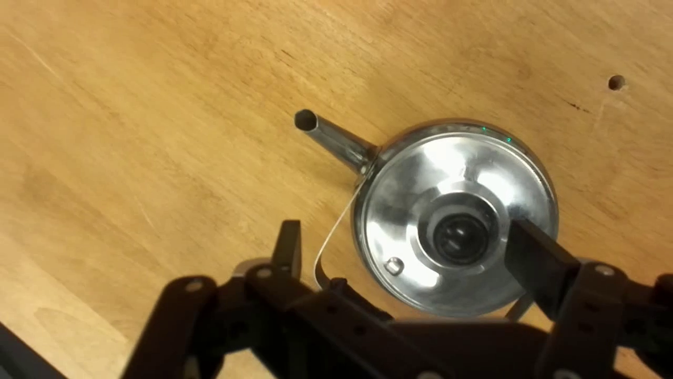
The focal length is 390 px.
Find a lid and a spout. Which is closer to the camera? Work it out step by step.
Lid: pixel (405, 185), depth ≈ 19.3 cm
Spout: pixel (339, 142), depth ≈ 21.8 cm
Depths: 19.3 < 21.8
Closer to the camera: lid
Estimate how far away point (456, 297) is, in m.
0.20
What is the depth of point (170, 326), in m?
0.09
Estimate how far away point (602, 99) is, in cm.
24.6
